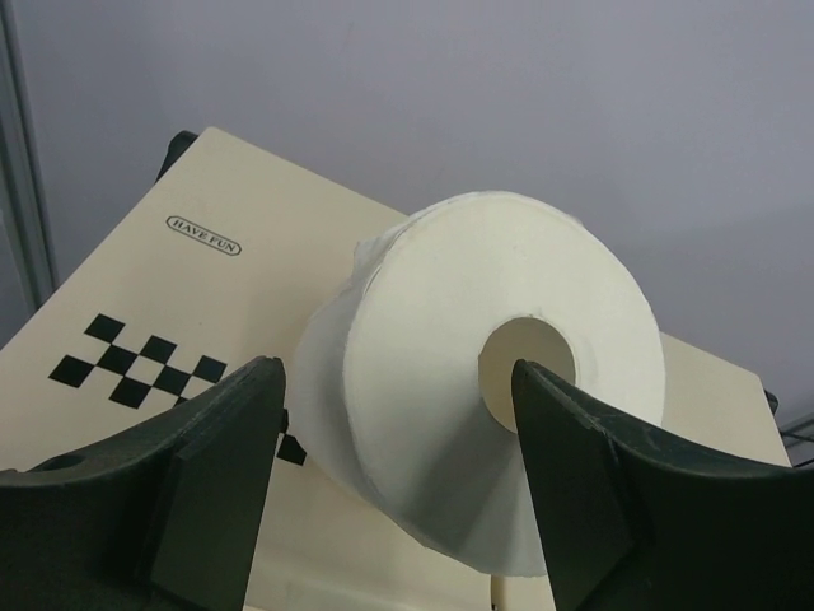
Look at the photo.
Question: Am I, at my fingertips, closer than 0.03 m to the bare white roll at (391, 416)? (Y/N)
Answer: Y

